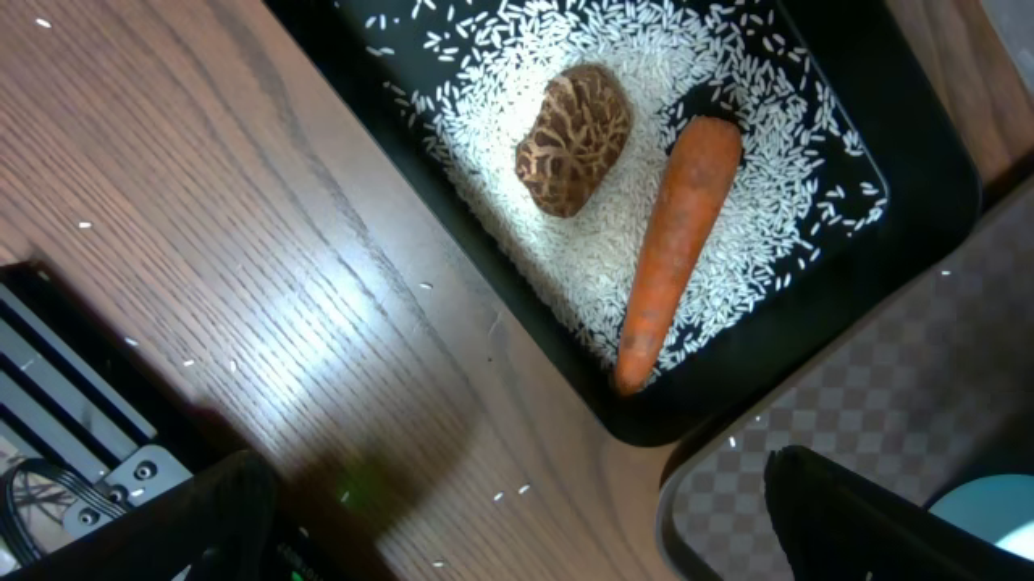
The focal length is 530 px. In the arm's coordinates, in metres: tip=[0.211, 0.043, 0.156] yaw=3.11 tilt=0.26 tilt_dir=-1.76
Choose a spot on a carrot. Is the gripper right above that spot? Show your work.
Carrot: at (708, 147)
Spot straight below the gripper: (505, 295)
Error right in the image ≈ 0.085 m
Error up in the image ≈ 0.069 m
Image right, in the arm's axes = (cos(yaw), sin(yaw)) = (cos(3.11), sin(3.11)) = (-1.000, 0.032)
Image up, in the arm's axes = (-sin(yaw), cos(yaw)) = (-0.032, -1.000)
Move = error right * image right + error up * image up = 0.085 * (-1.000, 0.032) + 0.069 * (-0.032, -1.000) = (-0.087, -0.066) m
New position = tip + move = (0.211, 0.043) + (-0.087, -0.066) = (0.124, -0.023) m
Length of the move = sqrt((-0.087)^2 + (-0.066)^2) = 0.109 m
Lined up (within 0.02 m)? 0.109 >= 0.02, so no
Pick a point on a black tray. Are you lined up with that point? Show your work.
Black tray: at (849, 33)
Spot straight below the gripper: (505, 295)
Error right in the image ≈ 0.143 m
Error up in the image ≈ 0.118 m
Image right, in the arm's axes = (cos(yaw), sin(yaw)) = (cos(3.11), sin(3.11)) = (-1.000, 0.032)
Image up, in the arm's axes = (-sin(yaw), cos(yaw)) = (-0.032, -1.000)
Move = error right * image right + error up * image up = 0.143 * (-1.000, 0.032) + 0.118 * (-0.032, -1.000) = (-0.147, -0.113) m
New position = tip + move = (0.211, 0.043) + (-0.147, -0.113) = (0.064, -0.070) m
Length of the move = sqrt((-0.147)^2 + (-0.113)^2) = 0.185 m
Lined up (within 0.02 m)? 0.185 >= 0.02, so no
